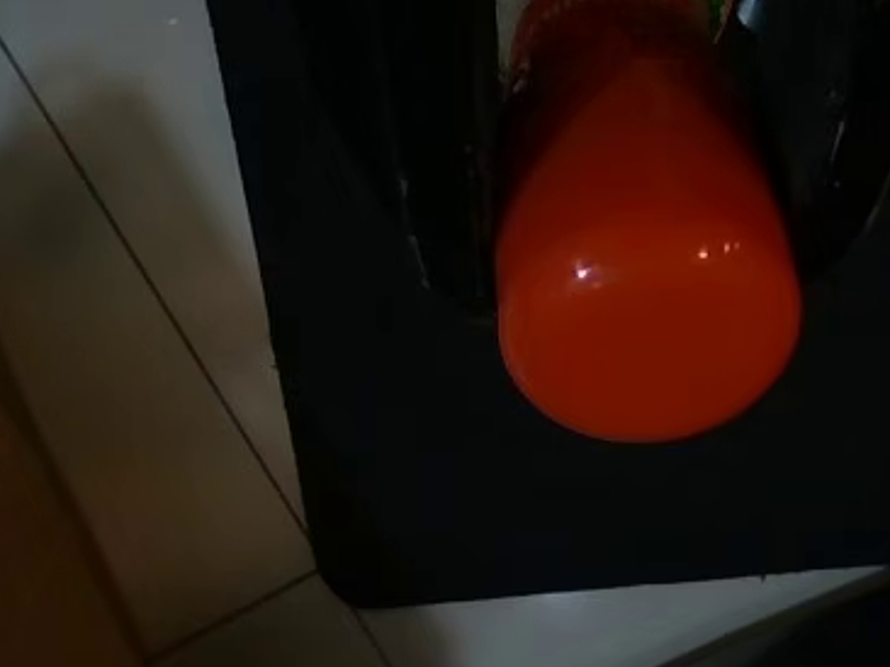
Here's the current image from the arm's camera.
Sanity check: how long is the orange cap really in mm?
39

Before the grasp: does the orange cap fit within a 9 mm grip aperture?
No.

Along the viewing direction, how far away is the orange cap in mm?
69

